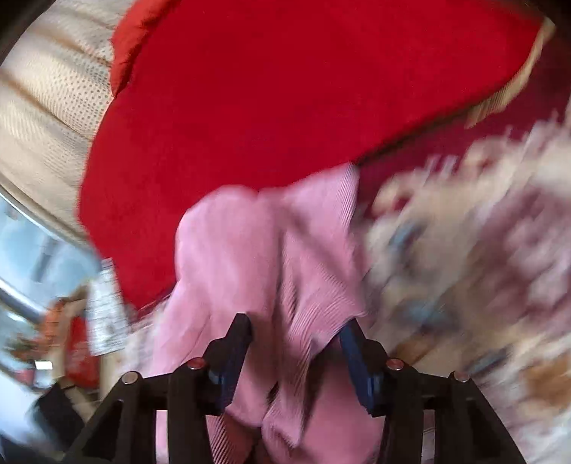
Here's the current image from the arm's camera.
farthest of pixel (292, 60) and pixel (385, 248):
Pixel (292, 60).
farthest of pixel (117, 268) and the red quilt seen at (287, 84):
Pixel (117, 268).
farthest of pixel (274, 217) and pixel (256, 181):
Pixel (256, 181).
